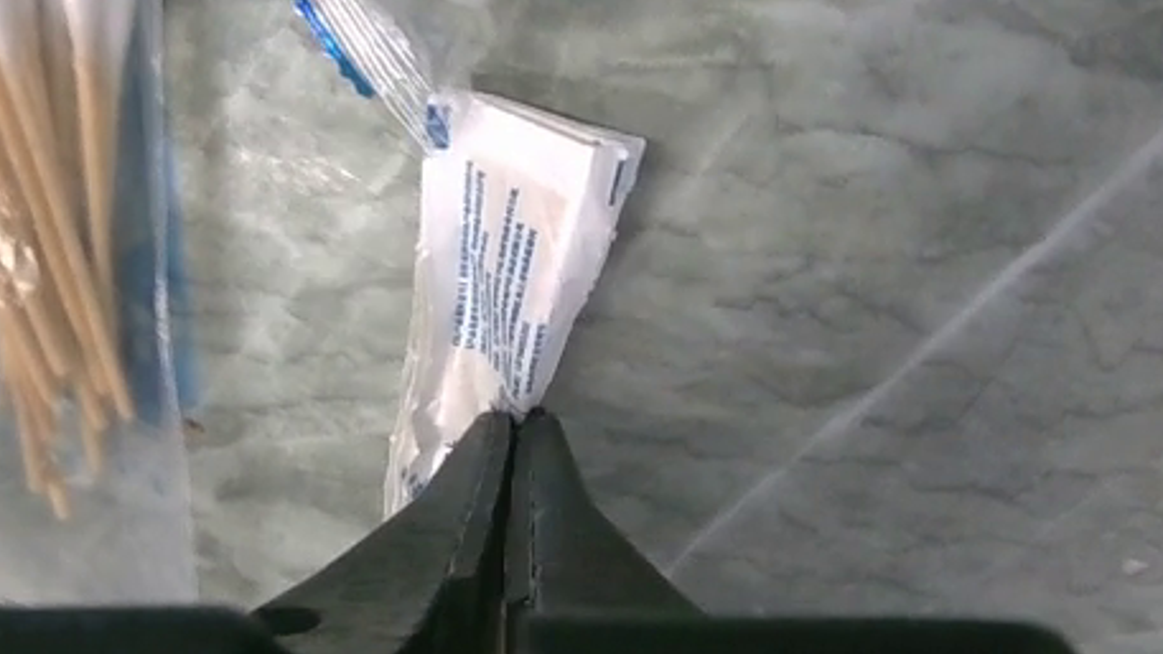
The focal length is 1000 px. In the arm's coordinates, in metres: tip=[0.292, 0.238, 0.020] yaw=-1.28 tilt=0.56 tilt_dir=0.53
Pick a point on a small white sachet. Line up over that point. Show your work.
Small white sachet: at (497, 281)
Spot straight below the gripper: (524, 422)
Error right in the picture ~ -0.002 m
Error up in the picture ~ 0.026 m
Picture right, in the arm's axes = (cos(yaw), sin(yaw)) = (cos(-1.28), sin(-1.28)) = (0.287, -0.958)
Picture up, in the arm's axes = (-sin(yaw), cos(yaw)) = (0.958, 0.287)
Move = error right * picture right + error up * picture up = -0.002 * (0.287, -0.958) + 0.026 * (0.958, 0.287) = (0.024, 0.009) m
New position = tip + move = (0.292, 0.238) + (0.024, 0.009) = (0.316, 0.247) m
Distance to move = sqrt(0.024**2 + 0.009**2) = 0.026 m
Lined up before moving (within 0.02 m)? 0.026 >= 0.02, so no
